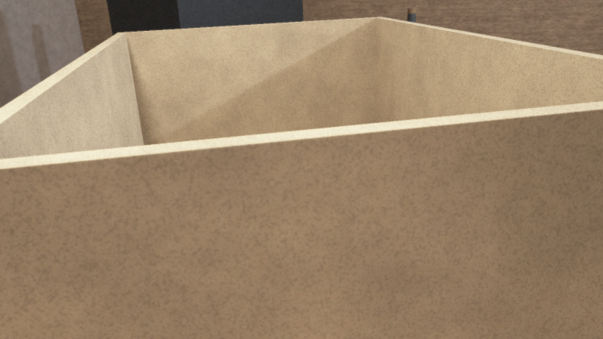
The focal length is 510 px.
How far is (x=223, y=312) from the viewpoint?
0.745 ft

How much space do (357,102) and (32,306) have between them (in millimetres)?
674

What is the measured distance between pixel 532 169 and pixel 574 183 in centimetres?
2.6

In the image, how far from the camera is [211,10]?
166.1cm

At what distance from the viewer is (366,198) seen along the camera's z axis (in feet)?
0.73

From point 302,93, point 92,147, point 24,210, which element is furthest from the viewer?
point 302,93

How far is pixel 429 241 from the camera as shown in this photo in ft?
0.78

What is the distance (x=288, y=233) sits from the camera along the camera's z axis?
0.722 ft

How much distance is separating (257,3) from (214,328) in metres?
1.69

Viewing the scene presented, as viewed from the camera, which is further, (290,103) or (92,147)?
(290,103)

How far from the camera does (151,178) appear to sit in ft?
0.66

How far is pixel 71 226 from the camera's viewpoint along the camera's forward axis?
0.20 metres

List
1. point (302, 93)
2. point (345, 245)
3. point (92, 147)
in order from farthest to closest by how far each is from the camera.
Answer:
1. point (302, 93)
2. point (92, 147)
3. point (345, 245)

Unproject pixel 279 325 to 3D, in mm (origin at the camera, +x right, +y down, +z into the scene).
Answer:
(-10, 73, 235)

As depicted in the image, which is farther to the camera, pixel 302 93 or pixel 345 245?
pixel 302 93

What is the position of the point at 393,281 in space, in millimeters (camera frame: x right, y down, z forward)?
(44, 53, 240)

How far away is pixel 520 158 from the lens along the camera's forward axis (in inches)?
9.07

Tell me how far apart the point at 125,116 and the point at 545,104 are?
1.572ft

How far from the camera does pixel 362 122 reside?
0.84m

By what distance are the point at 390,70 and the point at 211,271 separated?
1.946 ft

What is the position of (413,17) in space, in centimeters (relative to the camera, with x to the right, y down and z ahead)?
(39.7, -53.8, 179.8)

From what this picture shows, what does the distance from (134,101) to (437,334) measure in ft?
1.98
